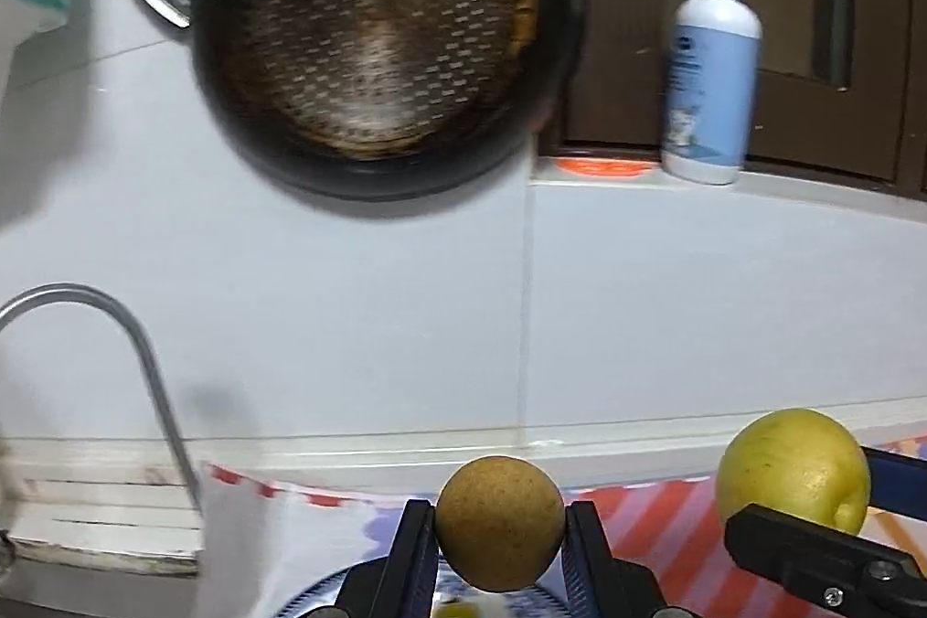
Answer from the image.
**Question:** What's the z-distance of the small brown round fruit at (497, 514) from the camera (mm)? A rough figure will do.
**Answer:** 109 millimetres

**Question:** I'm about to grab the small brown round fruit at (497, 514). How wide is it (mm)? A rough figure will do.
**Answer:** 26 millimetres

